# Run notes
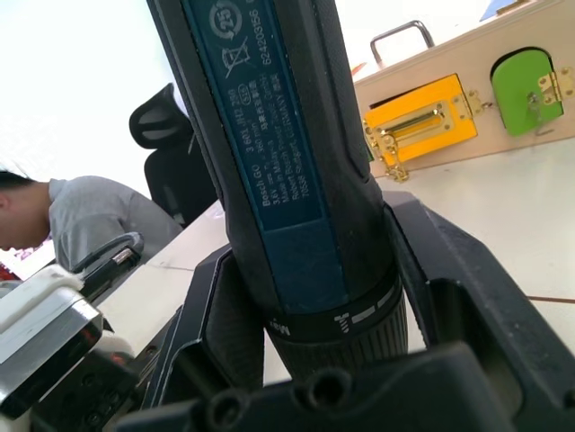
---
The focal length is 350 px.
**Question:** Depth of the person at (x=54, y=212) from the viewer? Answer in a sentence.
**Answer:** Relative to the camera, the person at (x=54, y=212) sits at a depth of 844 millimeters.

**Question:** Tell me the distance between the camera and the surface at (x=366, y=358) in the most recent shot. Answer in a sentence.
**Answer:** The surface at (x=366, y=358) in the most recent shot sits 80 millimeters from the camera.

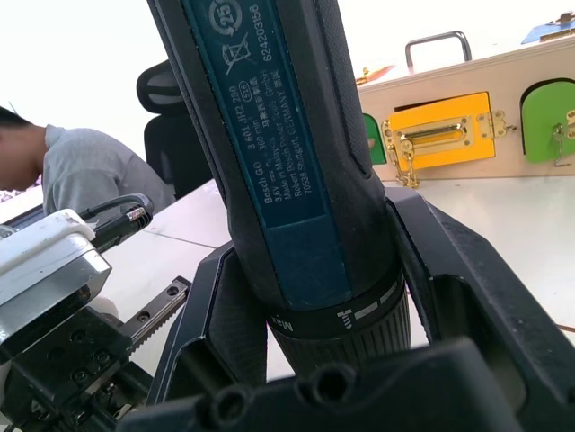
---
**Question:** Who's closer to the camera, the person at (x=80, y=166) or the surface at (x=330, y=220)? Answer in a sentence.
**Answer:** The nearer to the camera, of the person at (x=80, y=166) and the surface at (x=330, y=220), is the surface at (x=330, y=220).

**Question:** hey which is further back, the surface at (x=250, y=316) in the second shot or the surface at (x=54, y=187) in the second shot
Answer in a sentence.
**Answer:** Comparing the surface at (x=250, y=316) in the second shot with the surface at (x=54, y=187) in the second shot, the object at greater depth is the surface at (x=54, y=187) in the second shot.

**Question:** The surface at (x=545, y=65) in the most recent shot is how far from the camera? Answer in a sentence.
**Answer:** Measured from the camera, the surface at (x=545, y=65) in the most recent shot is 255 millimeters away.

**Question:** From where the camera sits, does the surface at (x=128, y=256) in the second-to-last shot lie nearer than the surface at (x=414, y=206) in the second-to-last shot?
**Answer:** No.

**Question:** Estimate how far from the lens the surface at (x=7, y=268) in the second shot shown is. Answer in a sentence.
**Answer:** The distance from the camera to the surface at (x=7, y=268) in the second shot shown is 99 millimeters.

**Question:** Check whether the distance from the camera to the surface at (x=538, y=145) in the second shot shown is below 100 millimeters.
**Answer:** No.

